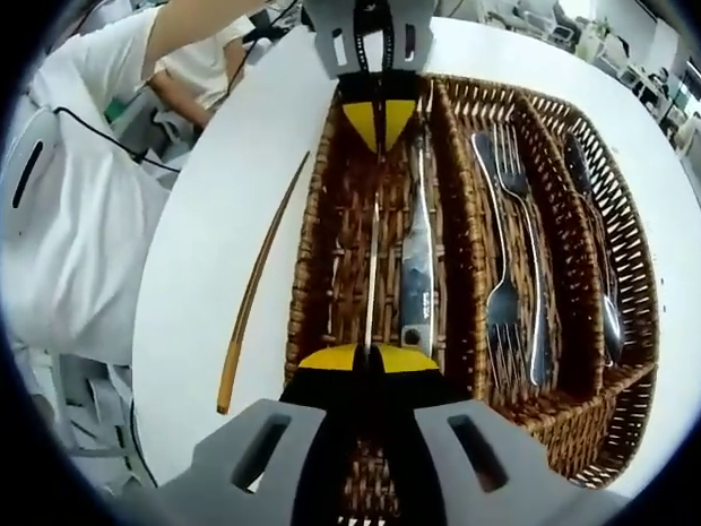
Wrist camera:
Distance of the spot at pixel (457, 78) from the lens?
around 5.6in

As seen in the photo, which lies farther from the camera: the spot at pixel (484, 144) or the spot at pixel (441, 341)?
the spot at pixel (484, 144)

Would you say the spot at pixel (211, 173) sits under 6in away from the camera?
no

